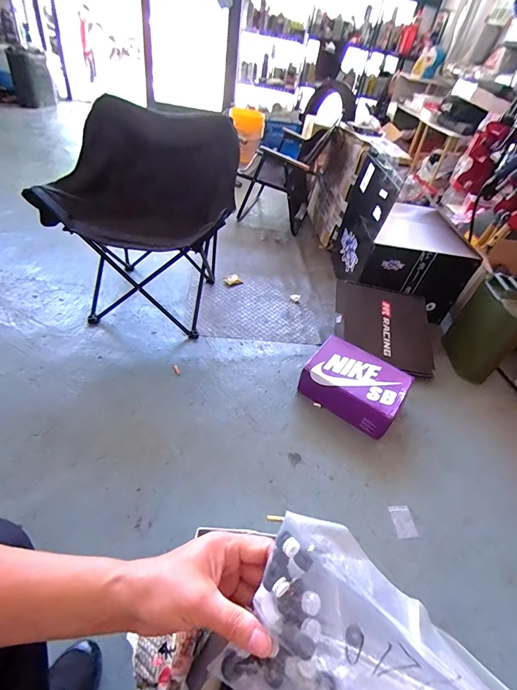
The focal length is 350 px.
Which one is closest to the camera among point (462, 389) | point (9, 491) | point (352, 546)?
point (352, 546)

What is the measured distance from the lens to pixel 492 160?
158.2 centimetres

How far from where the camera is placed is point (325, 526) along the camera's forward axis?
0.955ft

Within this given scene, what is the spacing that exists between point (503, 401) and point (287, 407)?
33.55 inches

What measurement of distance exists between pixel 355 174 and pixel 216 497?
1575 millimetres

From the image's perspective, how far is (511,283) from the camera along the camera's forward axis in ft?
4.127

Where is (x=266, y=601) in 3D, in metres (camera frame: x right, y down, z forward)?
(0.006, 0.201, 0.274)

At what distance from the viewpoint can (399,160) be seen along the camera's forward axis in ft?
5.487

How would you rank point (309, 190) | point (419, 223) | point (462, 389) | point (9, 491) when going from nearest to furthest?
point (9, 491) → point (462, 389) → point (419, 223) → point (309, 190)

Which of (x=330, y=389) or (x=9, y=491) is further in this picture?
(x=330, y=389)

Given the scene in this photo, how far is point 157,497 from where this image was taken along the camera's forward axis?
35.45 inches

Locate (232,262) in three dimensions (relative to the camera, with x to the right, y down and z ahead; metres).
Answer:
(-0.132, -0.414, 1.742)

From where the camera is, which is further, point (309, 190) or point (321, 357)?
point (309, 190)

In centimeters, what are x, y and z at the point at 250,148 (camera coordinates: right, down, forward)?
(-5.6, -134.9, 239.7)

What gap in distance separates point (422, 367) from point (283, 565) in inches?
48.43

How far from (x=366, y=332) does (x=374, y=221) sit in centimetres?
44.4

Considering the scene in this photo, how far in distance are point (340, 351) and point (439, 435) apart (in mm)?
407

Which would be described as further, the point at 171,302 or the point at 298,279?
the point at 298,279

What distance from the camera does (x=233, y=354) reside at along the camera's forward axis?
129.8 cm

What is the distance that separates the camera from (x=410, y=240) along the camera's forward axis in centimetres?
141.2

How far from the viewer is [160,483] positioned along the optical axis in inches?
36.16

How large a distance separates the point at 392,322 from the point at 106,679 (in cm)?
131.9

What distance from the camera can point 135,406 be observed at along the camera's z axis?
3.501 ft
